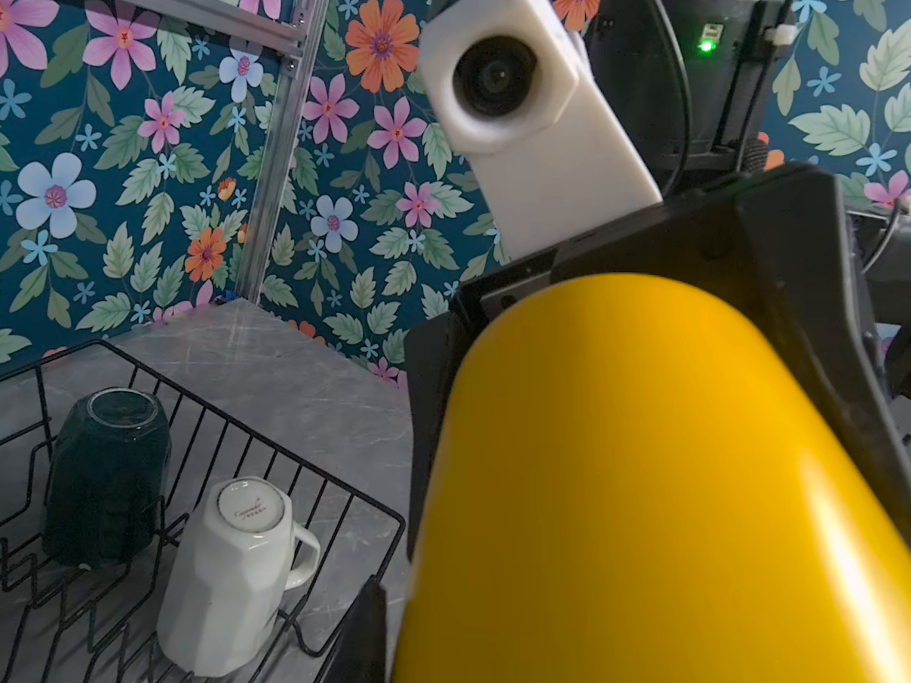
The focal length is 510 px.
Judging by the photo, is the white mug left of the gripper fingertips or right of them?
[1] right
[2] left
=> [2] left
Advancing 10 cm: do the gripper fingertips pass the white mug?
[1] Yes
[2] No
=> [2] No
